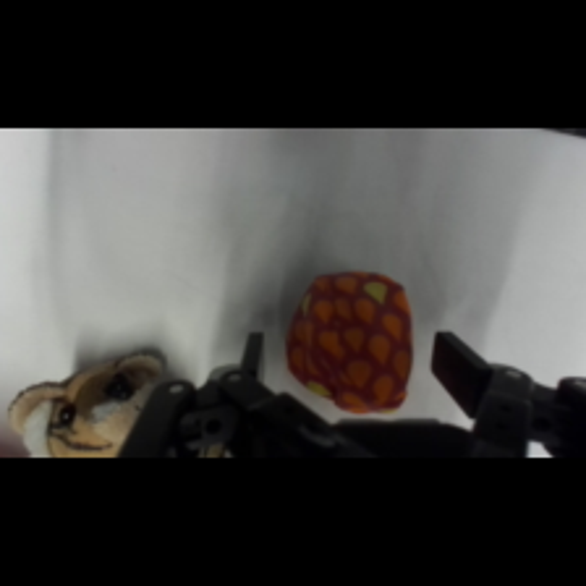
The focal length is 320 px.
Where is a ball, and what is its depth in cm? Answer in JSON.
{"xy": [351, 338], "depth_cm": 13.9}
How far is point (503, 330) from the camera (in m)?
0.188
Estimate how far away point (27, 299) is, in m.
0.176
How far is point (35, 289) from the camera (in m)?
0.175
